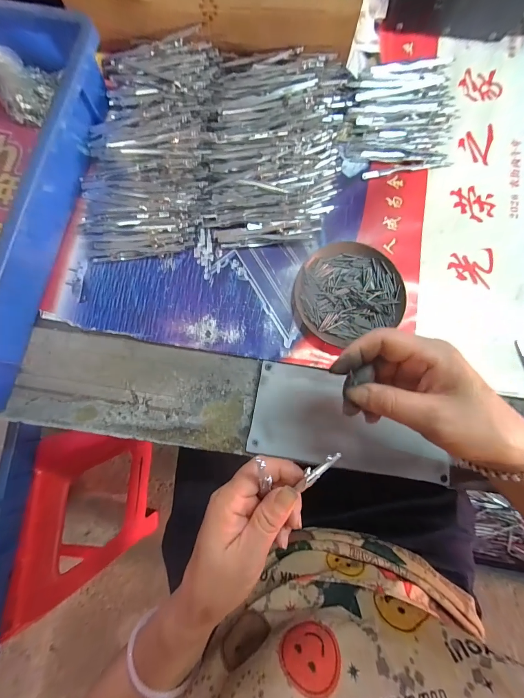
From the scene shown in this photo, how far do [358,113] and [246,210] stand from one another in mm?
191

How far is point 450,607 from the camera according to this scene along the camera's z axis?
1.100 feet

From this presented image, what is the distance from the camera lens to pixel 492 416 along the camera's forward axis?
0.613 feet

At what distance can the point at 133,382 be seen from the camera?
0.322m

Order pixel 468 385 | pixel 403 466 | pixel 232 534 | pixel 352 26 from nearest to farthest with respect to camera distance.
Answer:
pixel 468 385 → pixel 232 534 → pixel 403 466 → pixel 352 26

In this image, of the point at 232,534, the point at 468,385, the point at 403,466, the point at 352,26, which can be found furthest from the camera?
the point at 352,26

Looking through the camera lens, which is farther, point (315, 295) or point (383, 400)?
point (315, 295)

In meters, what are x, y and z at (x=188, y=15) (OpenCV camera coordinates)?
(-0.085, -0.386, 0.345)

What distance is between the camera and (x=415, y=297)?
0.337 meters

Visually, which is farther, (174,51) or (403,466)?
(174,51)

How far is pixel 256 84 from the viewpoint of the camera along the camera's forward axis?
35.0 centimetres

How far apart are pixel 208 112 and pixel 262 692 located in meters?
0.536

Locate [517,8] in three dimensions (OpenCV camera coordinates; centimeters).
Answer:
(30.7, -40.9, 35.9)

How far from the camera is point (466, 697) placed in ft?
0.634

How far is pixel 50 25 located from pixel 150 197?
20.4 centimetres

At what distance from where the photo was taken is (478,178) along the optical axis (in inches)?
14.23

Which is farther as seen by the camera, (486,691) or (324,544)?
(324,544)

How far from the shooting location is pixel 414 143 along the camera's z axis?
362 millimetres

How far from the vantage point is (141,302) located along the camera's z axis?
337 mm

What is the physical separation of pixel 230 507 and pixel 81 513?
95.9cm

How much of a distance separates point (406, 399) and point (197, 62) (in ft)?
1.405

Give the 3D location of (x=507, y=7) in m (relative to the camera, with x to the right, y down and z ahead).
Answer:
(0.294, -0.410, 0.359)

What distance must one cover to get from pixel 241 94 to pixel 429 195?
25.2 centimetres
